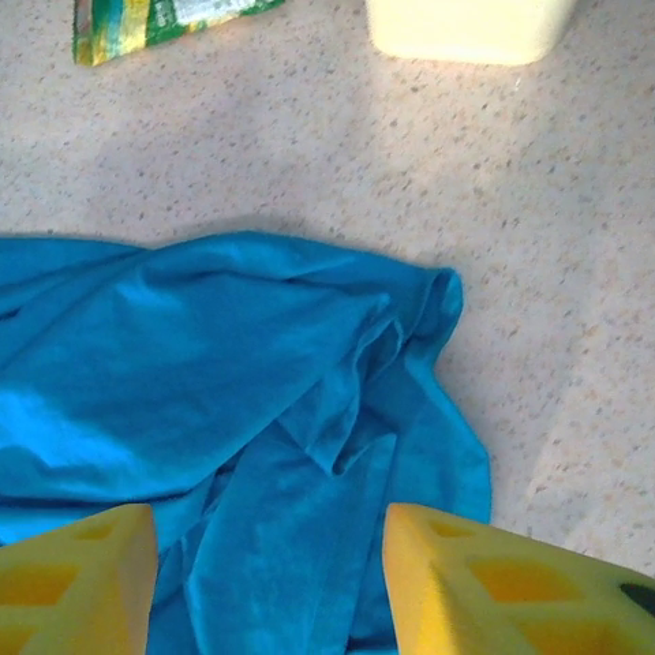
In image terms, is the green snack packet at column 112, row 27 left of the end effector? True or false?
true
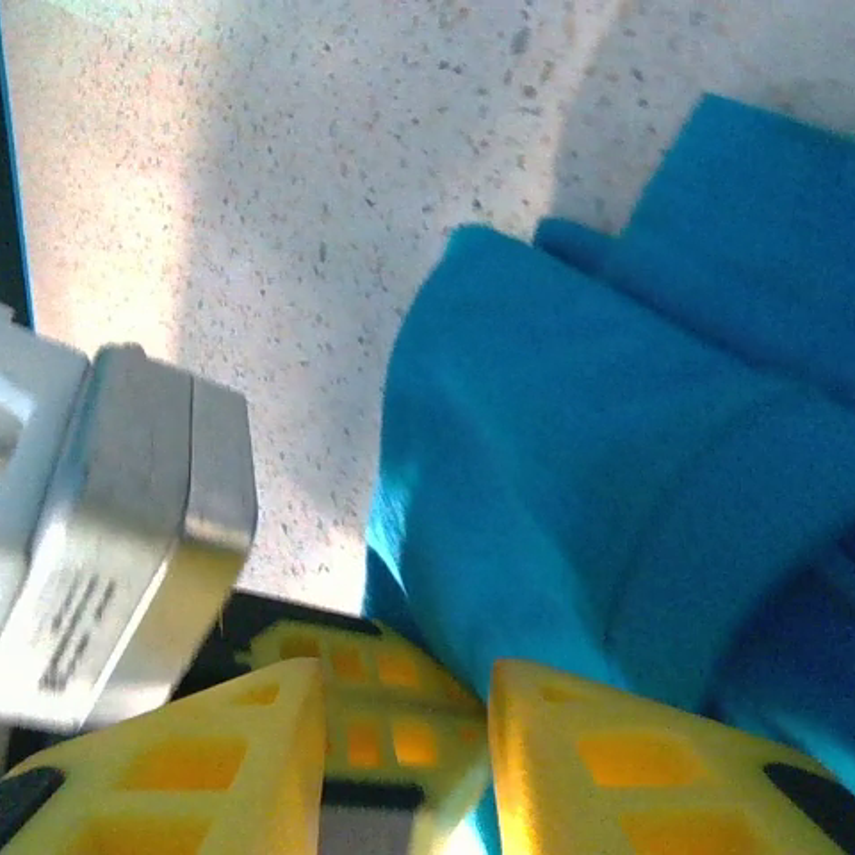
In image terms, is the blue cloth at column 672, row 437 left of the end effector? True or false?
false
